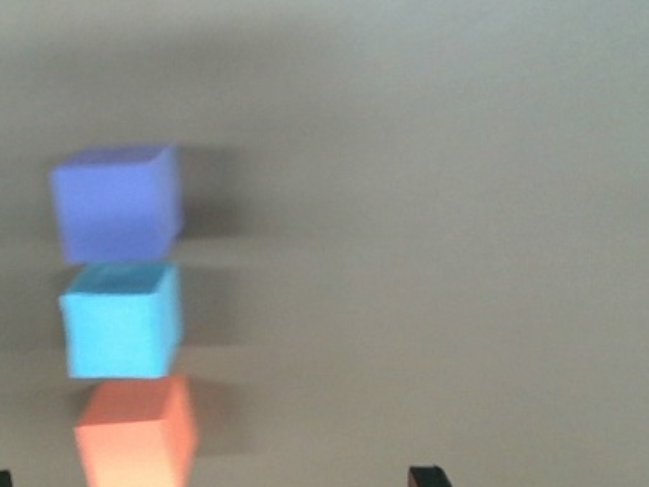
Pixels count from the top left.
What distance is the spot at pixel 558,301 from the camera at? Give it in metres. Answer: 0.480 m
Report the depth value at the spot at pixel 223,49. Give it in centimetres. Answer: 41.6 cm
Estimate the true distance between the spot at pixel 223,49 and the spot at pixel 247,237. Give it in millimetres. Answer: 127 mm
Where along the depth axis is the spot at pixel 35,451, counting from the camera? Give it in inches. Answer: 20.9 in
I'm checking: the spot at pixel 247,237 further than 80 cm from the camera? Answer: No
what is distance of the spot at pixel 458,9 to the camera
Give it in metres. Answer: 0.410 m
